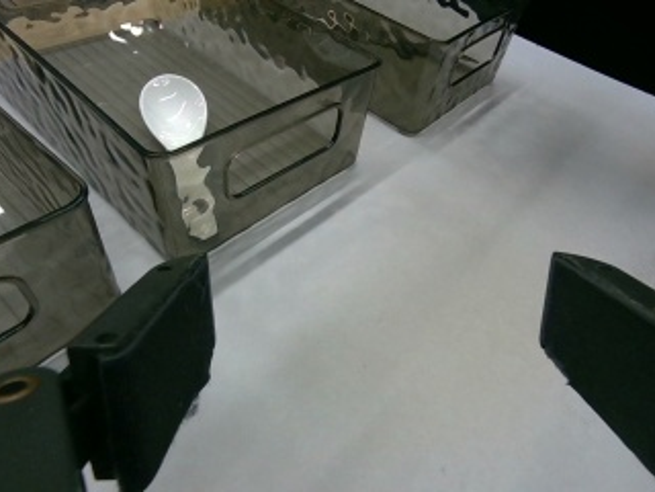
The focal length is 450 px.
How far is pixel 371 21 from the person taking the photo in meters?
0.311

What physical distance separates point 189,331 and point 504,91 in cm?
41.7

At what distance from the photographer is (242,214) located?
24.7 cm

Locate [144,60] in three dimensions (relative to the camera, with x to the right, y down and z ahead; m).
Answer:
(-0.150, -0.152, 0.369)

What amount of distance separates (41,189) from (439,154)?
0.256 m

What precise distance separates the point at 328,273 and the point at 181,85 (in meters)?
0.171

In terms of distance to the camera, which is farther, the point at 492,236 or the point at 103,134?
the point at 492,236

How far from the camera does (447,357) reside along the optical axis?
22.5cm

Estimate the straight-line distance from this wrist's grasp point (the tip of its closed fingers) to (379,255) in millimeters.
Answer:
152

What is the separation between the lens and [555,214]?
0.308m

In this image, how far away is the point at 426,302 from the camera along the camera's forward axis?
0.807ft

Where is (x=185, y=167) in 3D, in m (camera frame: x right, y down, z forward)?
(-0.061, -0.034, 0.193)

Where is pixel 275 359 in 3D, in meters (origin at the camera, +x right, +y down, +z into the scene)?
(-0.025, 0.054, 0.214)

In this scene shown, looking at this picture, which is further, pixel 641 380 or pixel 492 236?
pixel 492 236

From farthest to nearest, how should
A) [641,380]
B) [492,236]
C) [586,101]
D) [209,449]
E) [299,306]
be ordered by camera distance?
[586,101] > [492,236] > [299,306] > [209,449] > [641,380]

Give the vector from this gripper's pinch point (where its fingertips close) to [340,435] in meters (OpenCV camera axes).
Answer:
(-0.008, 0.075, 0.081)

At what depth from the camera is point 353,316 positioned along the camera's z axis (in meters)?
0.235

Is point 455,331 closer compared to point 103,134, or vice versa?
point 103,134

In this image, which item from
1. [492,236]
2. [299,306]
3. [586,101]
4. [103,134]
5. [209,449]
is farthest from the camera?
[586,101]

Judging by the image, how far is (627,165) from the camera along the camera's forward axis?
14.23 inches

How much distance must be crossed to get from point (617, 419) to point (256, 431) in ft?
0.491

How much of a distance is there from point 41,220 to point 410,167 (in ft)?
0.772

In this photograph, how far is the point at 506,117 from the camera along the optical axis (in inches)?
15.16

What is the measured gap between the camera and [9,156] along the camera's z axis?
221 millimetres

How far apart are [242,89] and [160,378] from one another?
320mm

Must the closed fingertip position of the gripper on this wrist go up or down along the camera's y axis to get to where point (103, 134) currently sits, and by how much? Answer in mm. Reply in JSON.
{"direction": "up", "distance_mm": 59}

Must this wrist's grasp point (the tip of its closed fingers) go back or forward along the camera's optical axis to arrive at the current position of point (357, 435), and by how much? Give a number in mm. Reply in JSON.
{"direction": "forward", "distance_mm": 82}
